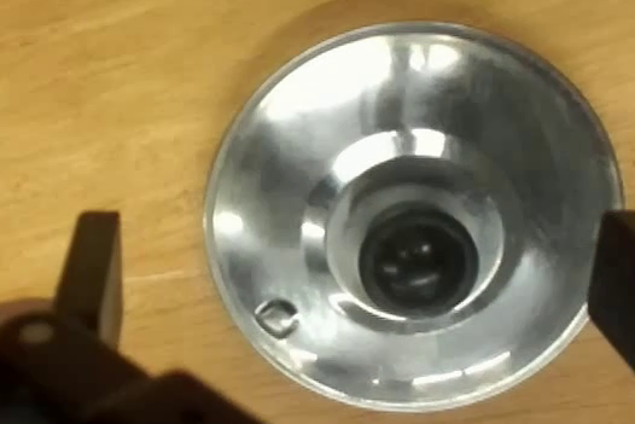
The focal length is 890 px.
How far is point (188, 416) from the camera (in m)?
0.090
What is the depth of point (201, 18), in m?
0.210
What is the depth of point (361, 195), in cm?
19.6
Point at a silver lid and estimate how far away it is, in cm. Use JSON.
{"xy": [414, 181], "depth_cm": 19.3}
